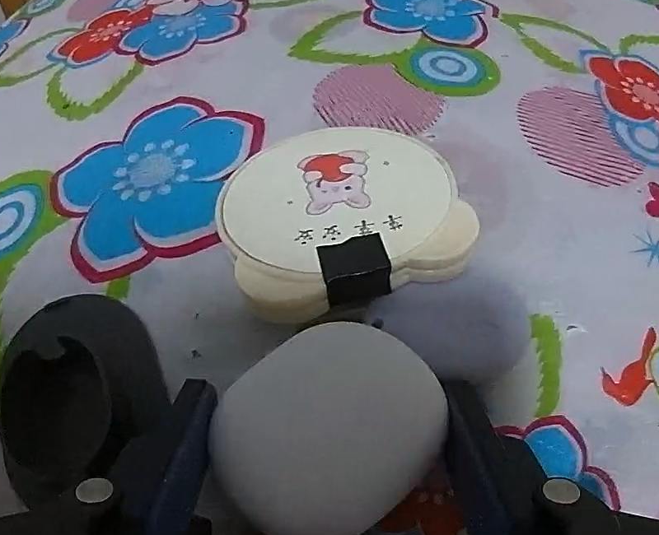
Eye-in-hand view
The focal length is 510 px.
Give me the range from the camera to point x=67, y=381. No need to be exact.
12 cm from the camera.
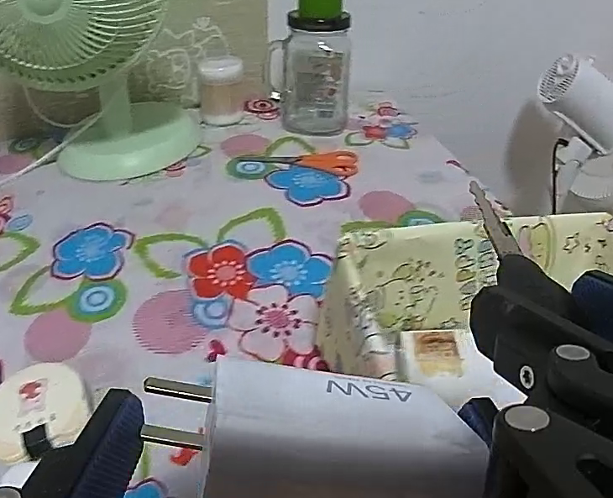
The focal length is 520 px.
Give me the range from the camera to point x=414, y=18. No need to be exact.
68 cm from the camera.
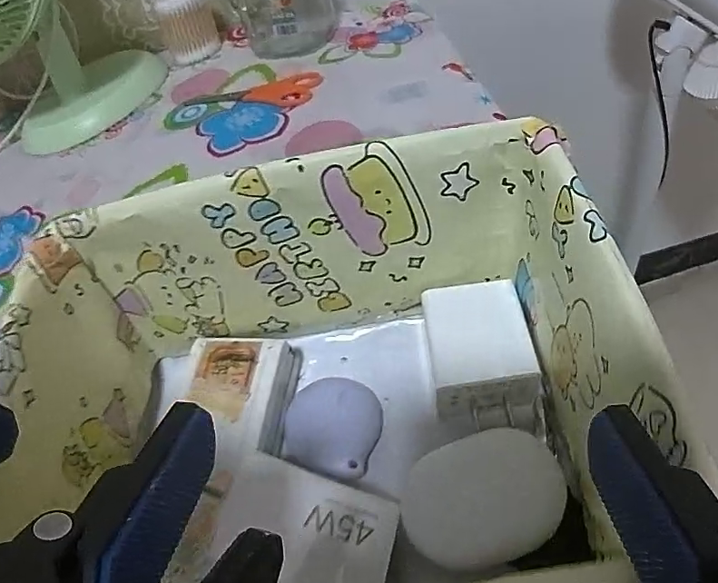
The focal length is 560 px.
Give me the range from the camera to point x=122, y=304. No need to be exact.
22 cm from the camera.
